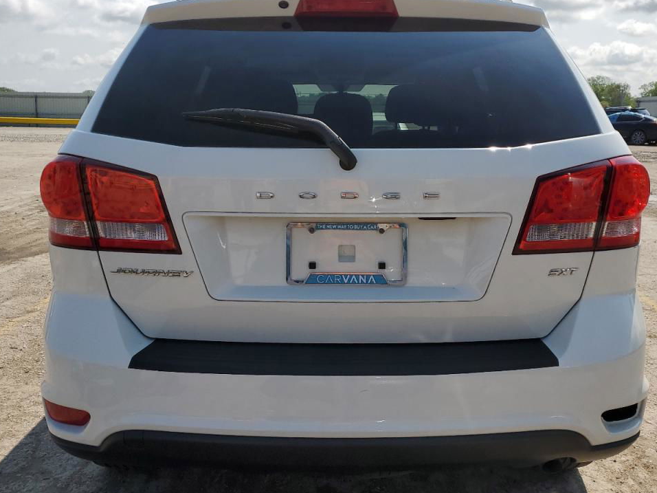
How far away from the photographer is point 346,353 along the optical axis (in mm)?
1853

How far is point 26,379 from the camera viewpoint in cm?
351

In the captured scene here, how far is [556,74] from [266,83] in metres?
0.94

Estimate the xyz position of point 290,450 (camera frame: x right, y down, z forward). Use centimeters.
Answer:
(-11, 57, 182)

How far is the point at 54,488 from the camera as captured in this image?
253 cm

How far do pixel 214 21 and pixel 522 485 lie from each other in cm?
210

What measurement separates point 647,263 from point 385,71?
5098mm

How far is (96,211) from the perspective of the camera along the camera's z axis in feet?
6.22

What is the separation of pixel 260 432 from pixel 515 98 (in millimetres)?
1262

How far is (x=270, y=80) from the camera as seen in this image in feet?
6.70

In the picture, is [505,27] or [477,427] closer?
[477,427]

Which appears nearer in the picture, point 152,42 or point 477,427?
point 477,427

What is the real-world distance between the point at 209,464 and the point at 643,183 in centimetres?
155

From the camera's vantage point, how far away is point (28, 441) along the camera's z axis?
288 centimetres

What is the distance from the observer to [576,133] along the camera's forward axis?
1.92 metres

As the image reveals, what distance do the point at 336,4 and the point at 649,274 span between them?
478 centimetres

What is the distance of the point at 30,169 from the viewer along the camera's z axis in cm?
1357

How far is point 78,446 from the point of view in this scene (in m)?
1.97

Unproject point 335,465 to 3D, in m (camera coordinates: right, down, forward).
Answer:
(0.02, 0.62, 1.85)

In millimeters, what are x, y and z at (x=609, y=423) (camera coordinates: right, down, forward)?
(853, 537, 1936)
